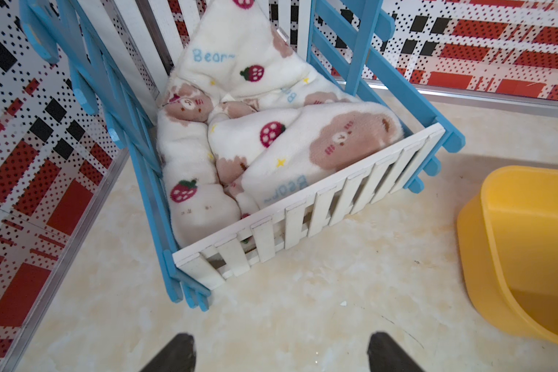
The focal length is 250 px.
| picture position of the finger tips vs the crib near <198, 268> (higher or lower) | lower |
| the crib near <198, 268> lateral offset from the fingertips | left 2.7 in |
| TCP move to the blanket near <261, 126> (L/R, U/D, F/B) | left 0.8 in, up 1.5 in, forward 9.0 in |
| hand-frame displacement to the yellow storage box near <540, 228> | right 12.5 in, down 2.6 in, forward 7.5 in |
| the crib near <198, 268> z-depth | 8.2 in |
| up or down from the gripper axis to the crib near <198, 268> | down |
